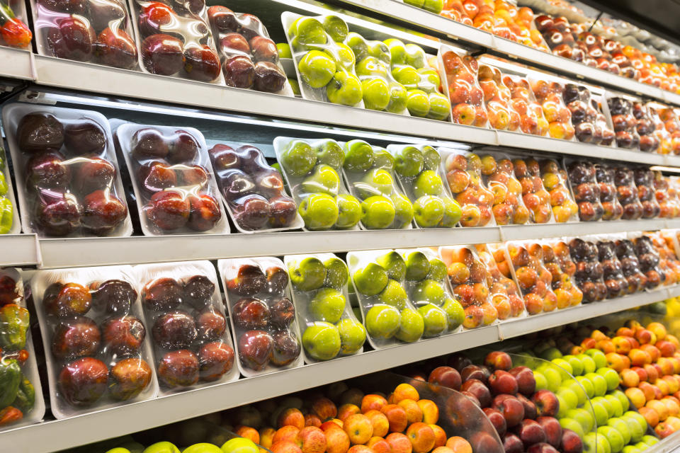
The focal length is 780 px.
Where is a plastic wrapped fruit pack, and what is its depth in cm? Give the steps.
Location: (93, 339)
Endpoints: (77, 270), (108, 407)
Size in the image = √((108 − 77)² + (407 − 270)²) = 140 px
Actual size ≈ 21.5 cm
Depth = focal length × actual size ÷ size in the image = 780 × 21.5 ÷ 140 = 119.8 cm
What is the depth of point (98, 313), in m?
1.227
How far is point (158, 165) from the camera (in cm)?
131.3
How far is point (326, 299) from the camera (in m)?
1.494
